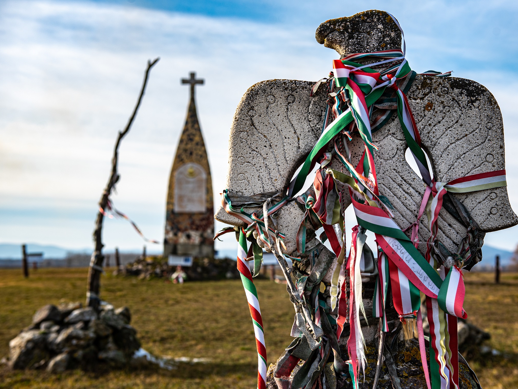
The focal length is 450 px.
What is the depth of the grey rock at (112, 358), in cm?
568.8
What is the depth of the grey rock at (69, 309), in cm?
638.7
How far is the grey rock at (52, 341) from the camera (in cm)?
569.9
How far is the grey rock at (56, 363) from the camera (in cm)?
542.2
